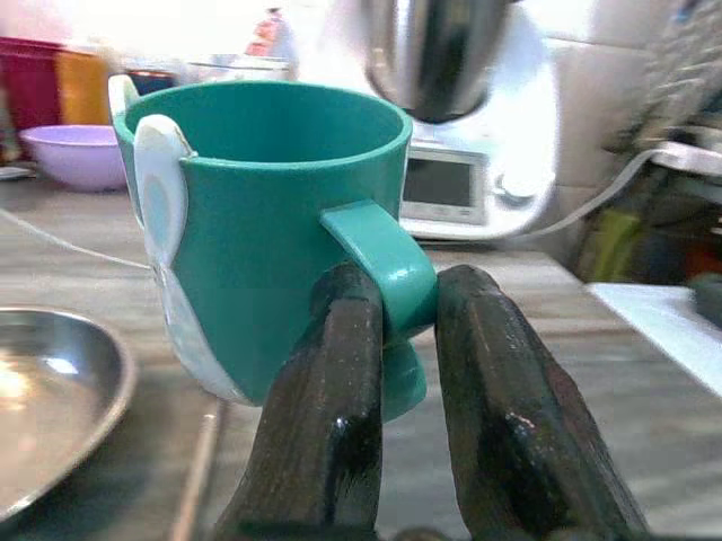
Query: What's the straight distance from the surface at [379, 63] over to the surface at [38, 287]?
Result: approximately 17.1 inches
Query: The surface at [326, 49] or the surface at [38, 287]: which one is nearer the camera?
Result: the surface at [38, 287]
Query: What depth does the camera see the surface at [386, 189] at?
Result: approximately 4.7 inches
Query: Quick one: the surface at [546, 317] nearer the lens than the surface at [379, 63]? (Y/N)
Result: Y
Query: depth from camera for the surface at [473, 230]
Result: approximately 19.5 inches
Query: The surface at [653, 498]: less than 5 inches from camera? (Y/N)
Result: N
